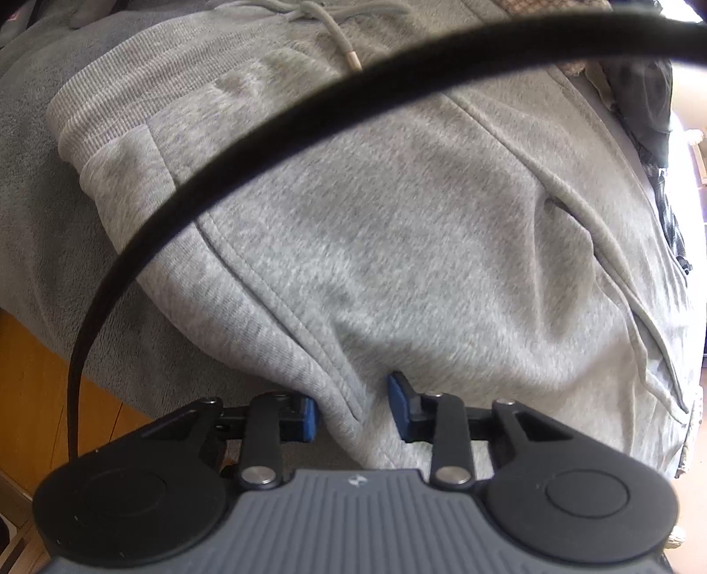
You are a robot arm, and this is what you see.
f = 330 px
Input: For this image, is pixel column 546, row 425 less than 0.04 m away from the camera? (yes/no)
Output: no
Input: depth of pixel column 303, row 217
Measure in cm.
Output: Looks like 13.7 cm.
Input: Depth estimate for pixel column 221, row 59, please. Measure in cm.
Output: Roughly 11.4 cm.
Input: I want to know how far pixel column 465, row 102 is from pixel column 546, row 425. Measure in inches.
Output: It comes to 7.3 in.
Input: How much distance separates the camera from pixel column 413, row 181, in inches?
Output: Roughly 6.2 in from the viewpoint.
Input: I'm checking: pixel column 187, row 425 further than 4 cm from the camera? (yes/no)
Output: yes
